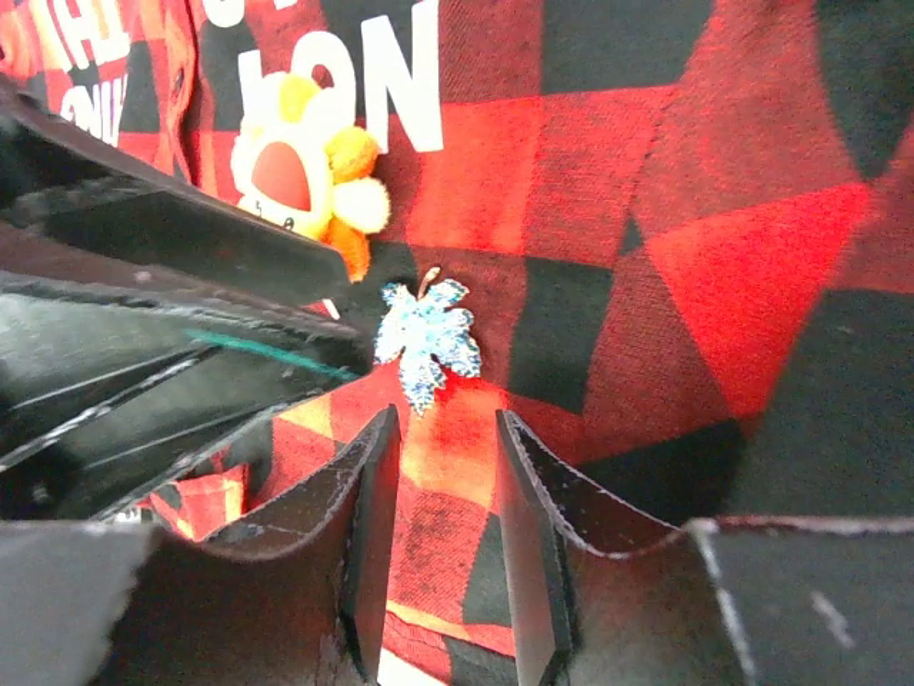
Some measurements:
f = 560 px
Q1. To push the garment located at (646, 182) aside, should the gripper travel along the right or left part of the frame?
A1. right

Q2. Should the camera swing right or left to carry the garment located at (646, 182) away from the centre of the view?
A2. left

